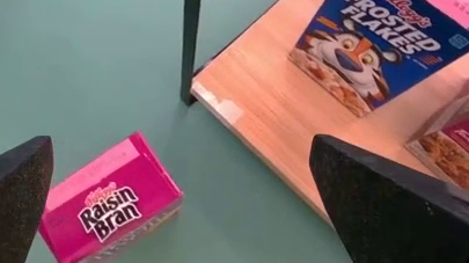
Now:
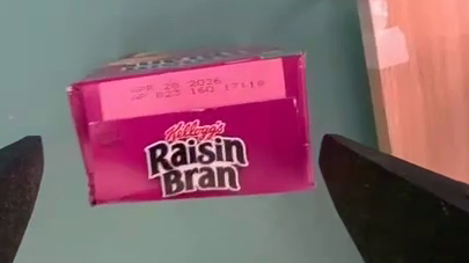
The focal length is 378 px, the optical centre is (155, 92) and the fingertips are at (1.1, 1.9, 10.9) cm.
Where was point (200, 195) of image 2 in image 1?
[120, 231]
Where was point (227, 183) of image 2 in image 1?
[132, 215]
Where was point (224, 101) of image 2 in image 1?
[108, 171]
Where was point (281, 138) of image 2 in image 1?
[149, 176]
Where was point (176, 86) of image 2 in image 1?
[81, 176]
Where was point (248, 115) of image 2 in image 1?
[125, 172]
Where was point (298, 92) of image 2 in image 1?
[146, 149]
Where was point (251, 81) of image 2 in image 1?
[118, 155]
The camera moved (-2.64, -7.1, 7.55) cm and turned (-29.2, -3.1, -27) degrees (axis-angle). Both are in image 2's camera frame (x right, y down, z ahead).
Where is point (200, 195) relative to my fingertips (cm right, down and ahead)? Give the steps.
Match in image 1: (120, 231)
Lens distortion: small
Corrected for the turn = (120, 231) rotated by (29.2, 3.1, 27) degrees = (129, 14)
Disparity in y = 14 - 195 = -181 px
Pixels from centre = 14 - 92 = -78 px
Depth = (focal length * move down - pixels from centre * move ahead) / disparity = (378 * (-7.1) - (-78) * 7.55) / (-181) = (-2683.8 - (-588.9)) / (-181) = -2094.9 / (-181) = 11.6 cm
Right of the camera = (x - centre x) * depth / focal length = (200 - 155) * 11.6 / 378 = 1.4 cm
Down from the camera = (y - centre y) * depth / focal length = (195 - 92) * 11.6 / 378 = 3.2 cm
From the fingertips = (right, down, depth) - fingertips = (1.4, 3.2, 11.6) - (1.1, 1.9, 10.9) = (0.3, 1.3, 0.7) cm
Between the fingers? maybe
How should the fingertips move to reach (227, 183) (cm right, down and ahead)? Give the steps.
Match in image 1: (132, 215)
Lens distortion: small
Corrected for the turn = (132, 215) rotated by (29.2, 3.1, 27) degrees = (145, 6)
Disparity in y = 6 - 183 = -177 px
Pixels from centre = 6 - 92 = -86 px
Depth = (focal length * move down - pixels from centre * move ahead) / disparity = (378 * (-7.1) - (-86) * 7.55) / (-177) = (-2683.8 - (-649.3)) / (-177) = -2034.5 / (-177) = 11.5 cm
Right of the camera = (x - centre x) * depth / focal length = (227 - 155) * 11.5 / 378 = 2.2 cm
Down from the camera = (y - centre y) * depth / focal length = (183 - 92) * 11.5 / 378 = 2.8 cm
From the fingertips = (right, down, depth) - fingertips = (2.2, 2.8, 11.5) - (1.1, 1.9, 10.9) = (1.1, 0.9, 0.6) cm
Between the fingers? maybe
